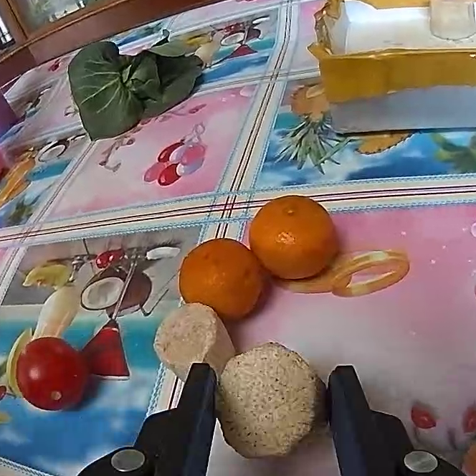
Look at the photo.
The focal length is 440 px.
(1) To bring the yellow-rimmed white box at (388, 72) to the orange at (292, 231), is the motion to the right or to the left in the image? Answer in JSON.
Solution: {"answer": "left"}
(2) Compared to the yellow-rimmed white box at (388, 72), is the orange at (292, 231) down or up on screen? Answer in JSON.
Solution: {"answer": "down"}
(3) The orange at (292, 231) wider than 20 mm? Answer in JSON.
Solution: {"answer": true}
